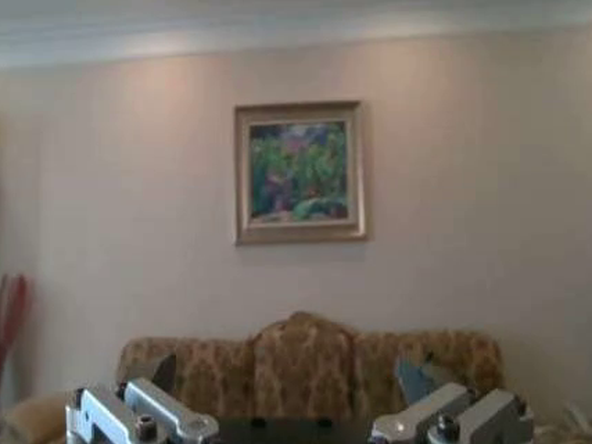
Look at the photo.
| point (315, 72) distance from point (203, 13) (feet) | 2.6 |
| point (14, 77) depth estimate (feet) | 9.5 |
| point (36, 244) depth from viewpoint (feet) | 9.0 |
